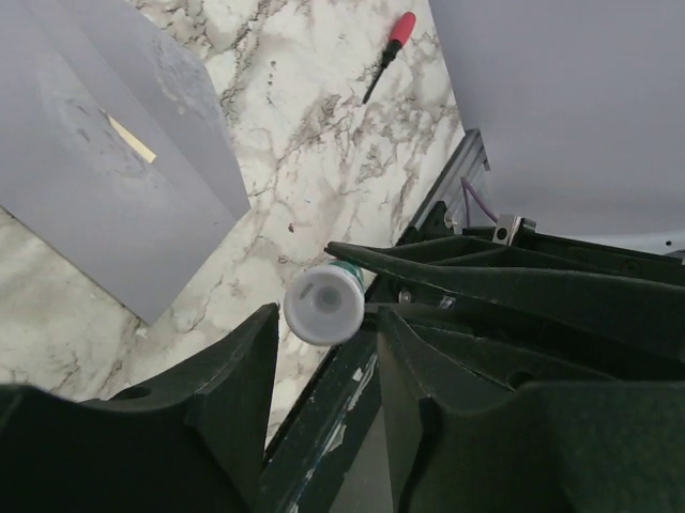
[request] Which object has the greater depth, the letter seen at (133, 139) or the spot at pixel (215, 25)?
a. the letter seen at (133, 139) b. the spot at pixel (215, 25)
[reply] b
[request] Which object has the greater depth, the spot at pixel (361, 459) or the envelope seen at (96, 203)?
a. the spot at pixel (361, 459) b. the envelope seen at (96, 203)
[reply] a
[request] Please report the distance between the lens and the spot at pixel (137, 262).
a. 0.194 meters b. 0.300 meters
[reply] b
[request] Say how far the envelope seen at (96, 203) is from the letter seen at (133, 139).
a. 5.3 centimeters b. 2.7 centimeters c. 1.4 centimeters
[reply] a
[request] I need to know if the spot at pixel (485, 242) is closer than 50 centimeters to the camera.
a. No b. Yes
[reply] b
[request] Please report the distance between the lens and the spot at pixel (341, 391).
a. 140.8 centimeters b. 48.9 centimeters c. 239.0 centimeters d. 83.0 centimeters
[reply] b
